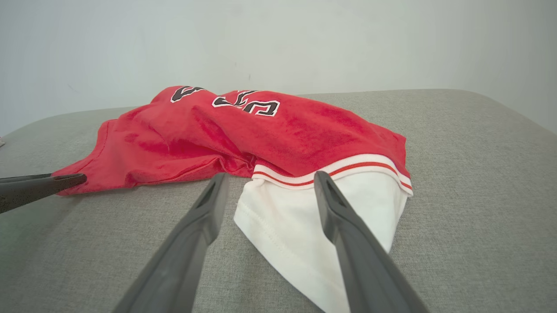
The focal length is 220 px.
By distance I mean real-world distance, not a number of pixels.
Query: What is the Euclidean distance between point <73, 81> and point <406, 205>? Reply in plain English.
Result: Point <73, 81> and point <406, 205> are 918 millimeters apart.
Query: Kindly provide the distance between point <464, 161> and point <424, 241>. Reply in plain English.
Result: The actual distance between point <464, 161> and point <424, 241> is close to 123 millimeters.
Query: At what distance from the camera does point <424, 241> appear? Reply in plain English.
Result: The z-distance from the camera to point <424, 241> is 163 millimeters.
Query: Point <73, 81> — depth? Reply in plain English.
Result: The camera sees point <73, 81> at a depth of 637 millimeters.
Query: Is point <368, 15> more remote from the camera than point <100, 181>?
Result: yep
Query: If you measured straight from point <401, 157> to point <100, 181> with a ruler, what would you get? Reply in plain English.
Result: The 3D distance between point <401, 157> and point <100, 181> comes to 304 millimeters.
